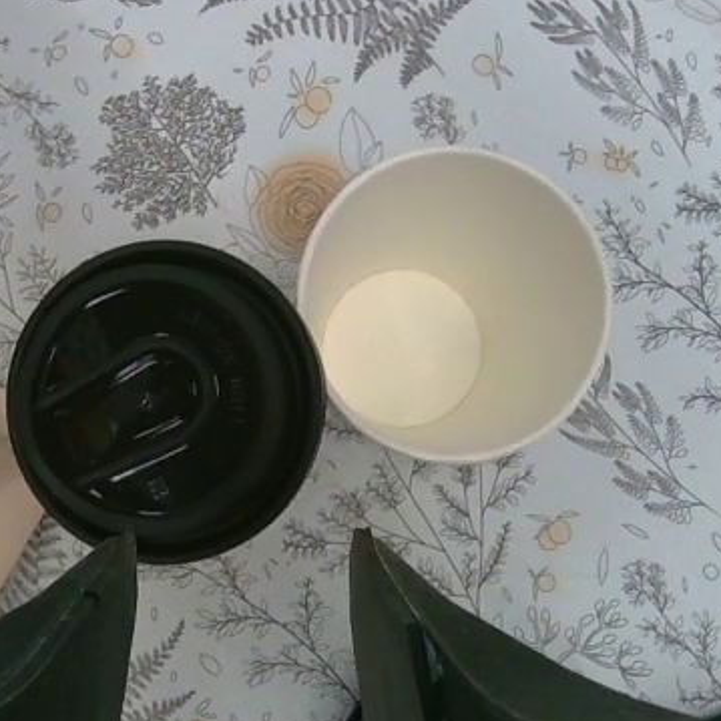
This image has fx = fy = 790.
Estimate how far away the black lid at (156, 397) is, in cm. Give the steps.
Real size ~ 8.4 cm
Opposite edges: (17, 348), (315, 453)
Size in the image = sqrt((315 - 17)**2 + (453 - 348)**2) = 316 px
Distance = focal length * real size / size in the image = 790 * 8.4 / 316 = 21.0 cm
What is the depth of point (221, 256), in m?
0.212
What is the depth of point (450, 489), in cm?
30.8
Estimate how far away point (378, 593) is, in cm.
11.8
